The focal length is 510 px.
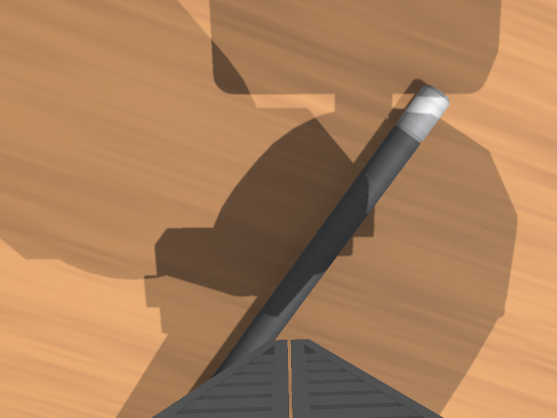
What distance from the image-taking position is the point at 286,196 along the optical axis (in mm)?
147

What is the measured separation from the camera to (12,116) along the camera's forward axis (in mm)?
145

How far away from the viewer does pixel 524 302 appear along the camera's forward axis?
0.152 metres

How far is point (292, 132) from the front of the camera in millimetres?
143

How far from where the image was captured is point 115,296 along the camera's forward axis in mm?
156

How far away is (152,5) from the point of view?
13.8 centimetres

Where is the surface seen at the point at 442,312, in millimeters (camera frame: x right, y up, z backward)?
(50, -32, -154)

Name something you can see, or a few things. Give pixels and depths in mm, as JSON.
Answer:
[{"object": "pen", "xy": [342, 221], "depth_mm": 140}]

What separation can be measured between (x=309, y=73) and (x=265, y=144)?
0.89 inches

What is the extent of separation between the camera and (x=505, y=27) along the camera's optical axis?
0.444 feet

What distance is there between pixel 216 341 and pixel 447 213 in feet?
0.260

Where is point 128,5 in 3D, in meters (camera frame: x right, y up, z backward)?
(-0.039, 0.054, -0.138)

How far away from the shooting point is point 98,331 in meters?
0.158
